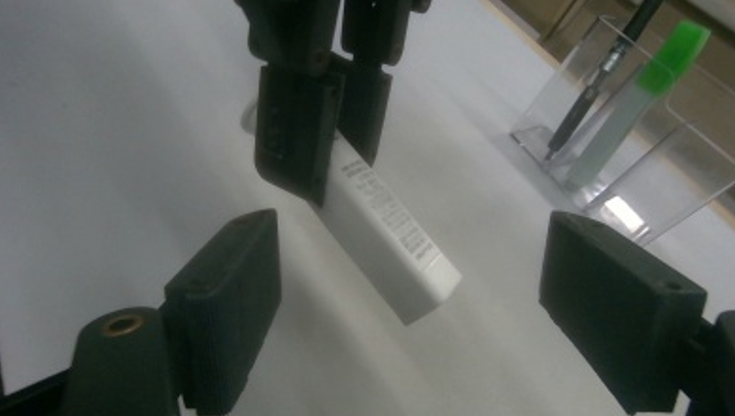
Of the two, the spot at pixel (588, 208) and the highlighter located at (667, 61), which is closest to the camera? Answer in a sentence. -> Depth-wise, of the spot at pixel (588, 208) and the highlighter located at (667, 61), the nearer is the highlighter located at (667, 61).
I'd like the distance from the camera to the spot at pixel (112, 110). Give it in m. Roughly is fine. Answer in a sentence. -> In this image, the depth of the spot at pixel (112, 110) is roughly 0.20 m.
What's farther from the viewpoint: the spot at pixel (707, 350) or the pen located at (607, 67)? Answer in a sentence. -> For the spot at pixel (707, 350) versus the pen located at (607, 67), the deeper object is the pen located at (607, 67).
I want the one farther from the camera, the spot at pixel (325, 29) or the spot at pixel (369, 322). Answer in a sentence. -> Of the spot at pixel (325, 29) and the spot at pixel (369, 322), the more distant from the viewpoint is the spot at pixel (369, 322).
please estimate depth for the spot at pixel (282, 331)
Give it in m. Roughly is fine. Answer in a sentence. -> The spot at pixel (282, 331) appears at a camera distance of 0.16 m.
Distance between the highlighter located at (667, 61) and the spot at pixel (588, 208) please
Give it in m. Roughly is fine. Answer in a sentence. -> The real-world distance between the highlighter located at (667, 61) and the spot at pixel (588, 208) is approximately 0.10 m.
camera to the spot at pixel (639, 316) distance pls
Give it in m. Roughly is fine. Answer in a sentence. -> In this image, the depth of the spot at pixel (639, 316) is roughly 0.07 m.
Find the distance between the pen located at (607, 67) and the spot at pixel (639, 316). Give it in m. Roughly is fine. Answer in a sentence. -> The distance of the pen located at (607, 67) from the spot at pixel (639, 316) is about 0.24 m.
